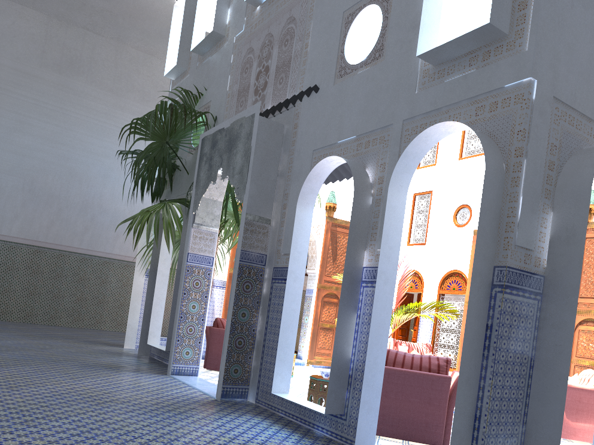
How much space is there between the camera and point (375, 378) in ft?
9.46

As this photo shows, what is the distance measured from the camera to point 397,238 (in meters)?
3.04

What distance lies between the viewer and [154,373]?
494 centimetres

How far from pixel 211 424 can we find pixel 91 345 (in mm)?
4147

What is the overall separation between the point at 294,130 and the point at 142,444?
274 centimetres

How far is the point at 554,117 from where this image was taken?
267 centimetres

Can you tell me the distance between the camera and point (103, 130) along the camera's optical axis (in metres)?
9.78

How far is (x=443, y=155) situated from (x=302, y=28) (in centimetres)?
539

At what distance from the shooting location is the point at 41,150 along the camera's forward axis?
9179 mm

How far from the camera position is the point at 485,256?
8.05 feet

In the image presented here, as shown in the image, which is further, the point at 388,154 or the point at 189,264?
the point at 189,264

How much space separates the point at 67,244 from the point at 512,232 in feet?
27.7

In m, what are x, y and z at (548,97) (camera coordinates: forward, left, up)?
(2.64, -1.21, 0.59)

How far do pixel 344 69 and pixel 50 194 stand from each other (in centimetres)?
697

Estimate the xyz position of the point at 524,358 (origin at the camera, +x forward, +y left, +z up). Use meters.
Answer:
(2.47, -1.10, -0.66)

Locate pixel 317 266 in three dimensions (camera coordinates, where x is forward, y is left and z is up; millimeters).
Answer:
(8728, -345, -734)

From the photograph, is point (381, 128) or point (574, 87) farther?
point (381, 128)

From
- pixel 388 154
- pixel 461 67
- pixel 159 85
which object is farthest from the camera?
pixel 159 85

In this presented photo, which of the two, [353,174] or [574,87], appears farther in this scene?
[353,174]

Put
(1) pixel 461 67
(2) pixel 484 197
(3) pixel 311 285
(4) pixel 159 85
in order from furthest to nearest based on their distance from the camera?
(4) pixel 159 85, (3) pixel 311 285, (1) pixel 461 67, (2) pixel 484 197

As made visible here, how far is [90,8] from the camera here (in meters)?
9.06

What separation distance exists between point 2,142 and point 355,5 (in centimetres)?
716

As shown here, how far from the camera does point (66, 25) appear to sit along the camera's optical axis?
31.6 feet
